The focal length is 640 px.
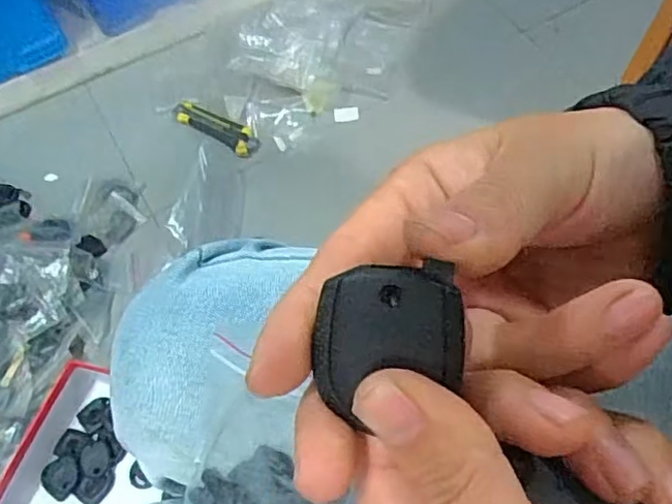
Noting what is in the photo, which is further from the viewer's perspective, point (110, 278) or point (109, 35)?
point (109, 35)

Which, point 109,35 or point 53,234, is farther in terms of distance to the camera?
point 109,35

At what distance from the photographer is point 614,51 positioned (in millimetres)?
935

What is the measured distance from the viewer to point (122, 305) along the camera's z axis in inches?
29.86

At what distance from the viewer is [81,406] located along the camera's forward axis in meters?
0.688

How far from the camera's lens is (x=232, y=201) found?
79.9 centimetres

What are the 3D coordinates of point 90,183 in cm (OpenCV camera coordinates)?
(-32.5, -9.1, 84.1)

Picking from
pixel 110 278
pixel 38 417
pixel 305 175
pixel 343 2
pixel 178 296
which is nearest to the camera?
pixel 178 296

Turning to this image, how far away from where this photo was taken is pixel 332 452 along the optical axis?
12.8 centimetres

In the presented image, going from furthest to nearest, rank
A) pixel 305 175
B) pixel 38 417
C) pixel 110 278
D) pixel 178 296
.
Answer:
1. pixel 305 175
2. pixel 110 278
3. pixel 38 417
4. pixel 178 296

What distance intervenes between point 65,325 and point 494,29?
0.729 meters

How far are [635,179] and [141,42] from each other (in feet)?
2.979

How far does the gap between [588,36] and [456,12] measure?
198 mm

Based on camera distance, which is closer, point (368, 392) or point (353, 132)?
point (368, 392)

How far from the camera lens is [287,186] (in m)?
0.837

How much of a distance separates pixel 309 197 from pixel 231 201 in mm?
107

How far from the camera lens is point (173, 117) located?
34.44 inches

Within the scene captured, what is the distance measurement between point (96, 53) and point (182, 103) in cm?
16.4

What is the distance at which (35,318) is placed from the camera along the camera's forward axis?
704 mm

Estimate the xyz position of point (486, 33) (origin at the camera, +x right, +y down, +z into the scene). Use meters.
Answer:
(0.227, -0.330, 0.960)

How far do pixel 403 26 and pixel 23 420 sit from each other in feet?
2.360

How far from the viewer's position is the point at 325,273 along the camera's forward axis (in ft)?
0.472

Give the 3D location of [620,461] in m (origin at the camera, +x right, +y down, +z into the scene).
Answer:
(0.059, 0.043, 0.132)
